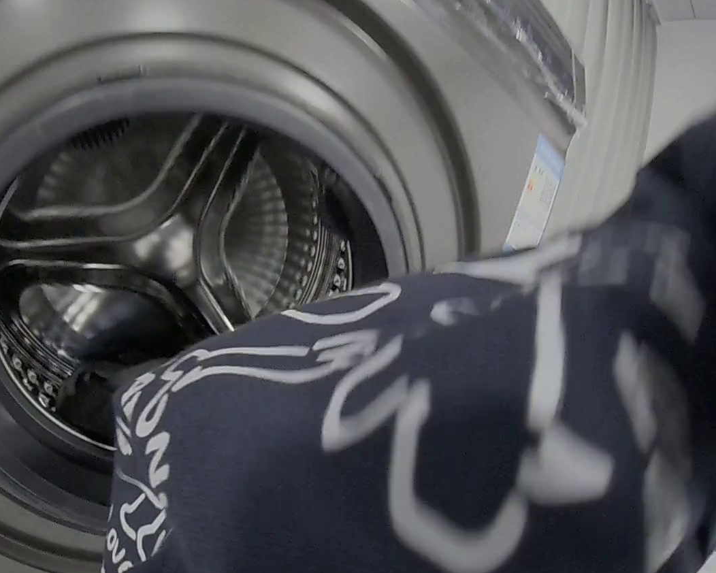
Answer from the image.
3D distance between pixel 66,350 and pixel 218,192 (inches): 12.6
camera-nearest of pixel 404,6 and pixel 529,204: pixel 404,6
farther-by pixel 523,46 vs pixel 33,154 (inches): 4.9
